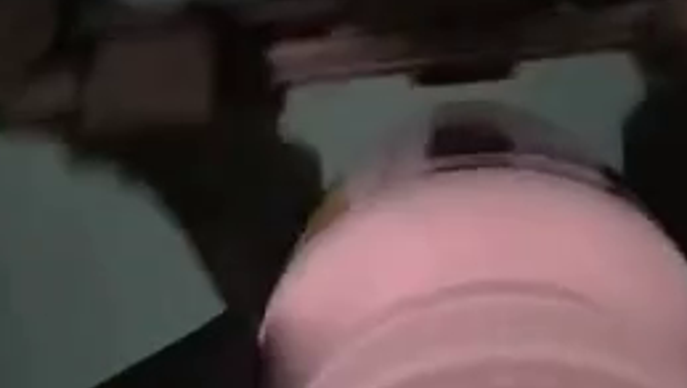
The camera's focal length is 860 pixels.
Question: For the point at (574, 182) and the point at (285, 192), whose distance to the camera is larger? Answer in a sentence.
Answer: Seen from the camera, of the point at (574, 182) and the point at (285, 192) the further one is the point at (285, 192).

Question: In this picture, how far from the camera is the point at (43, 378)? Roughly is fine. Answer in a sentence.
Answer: From the lens, the point at (43, 378) is about 31 centimeters away.

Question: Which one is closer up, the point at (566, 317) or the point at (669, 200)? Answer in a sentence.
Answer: Of the point at (566, 317) and the point at (669, 200), the shallower in depth is the point at (566, 317).

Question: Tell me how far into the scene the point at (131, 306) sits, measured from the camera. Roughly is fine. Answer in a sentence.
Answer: The z-distance from the camera to the point at (131, 306) is 30 centimeters.

